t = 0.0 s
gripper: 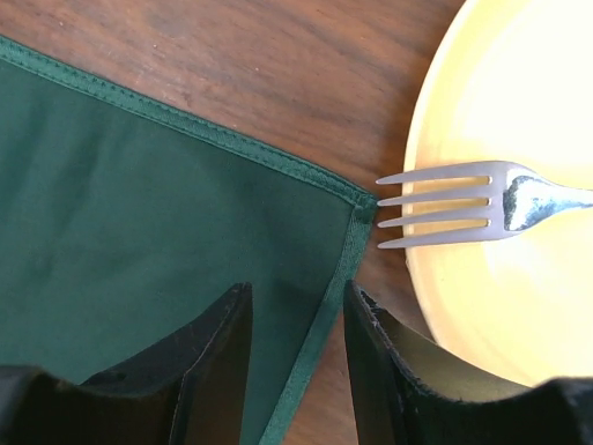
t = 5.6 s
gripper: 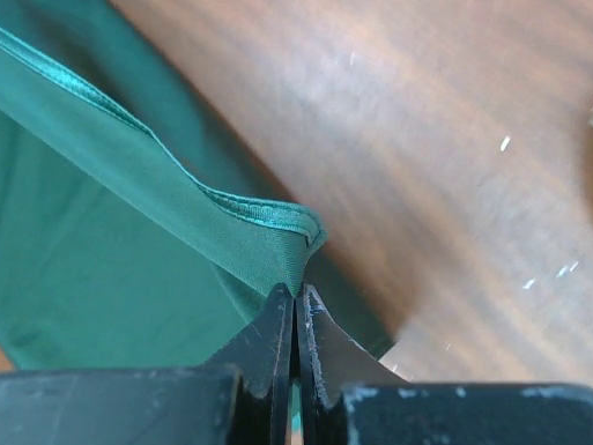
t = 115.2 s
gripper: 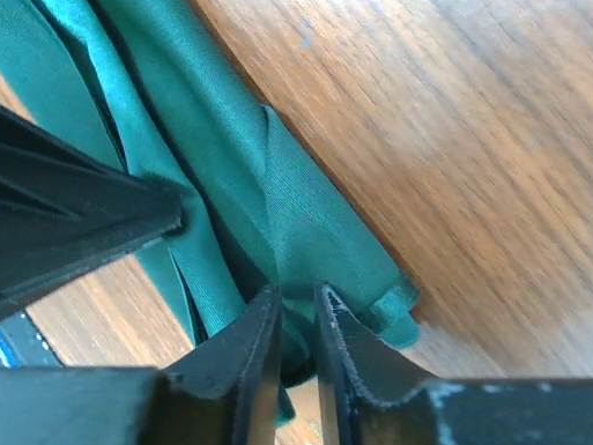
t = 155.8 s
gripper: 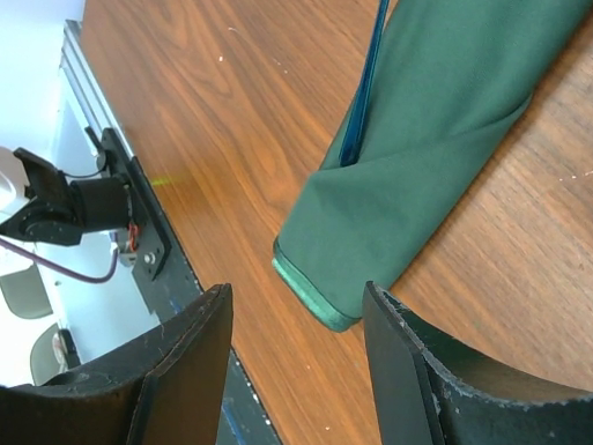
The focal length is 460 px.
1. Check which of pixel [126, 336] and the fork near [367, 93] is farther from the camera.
pixel [126, 336]
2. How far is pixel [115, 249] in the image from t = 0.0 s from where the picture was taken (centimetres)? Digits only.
17.5
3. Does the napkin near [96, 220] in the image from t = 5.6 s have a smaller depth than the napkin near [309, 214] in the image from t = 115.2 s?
No.
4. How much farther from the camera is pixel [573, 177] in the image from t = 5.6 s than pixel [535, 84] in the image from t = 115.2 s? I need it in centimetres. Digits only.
15.3
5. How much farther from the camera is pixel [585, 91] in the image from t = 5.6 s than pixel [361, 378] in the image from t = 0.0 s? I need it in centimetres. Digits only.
15.7
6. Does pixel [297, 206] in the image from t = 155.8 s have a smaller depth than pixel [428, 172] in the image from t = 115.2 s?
No.
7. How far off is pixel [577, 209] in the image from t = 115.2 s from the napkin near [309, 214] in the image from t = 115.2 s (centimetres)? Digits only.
7.3
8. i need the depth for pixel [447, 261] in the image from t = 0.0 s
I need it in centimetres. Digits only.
15.1
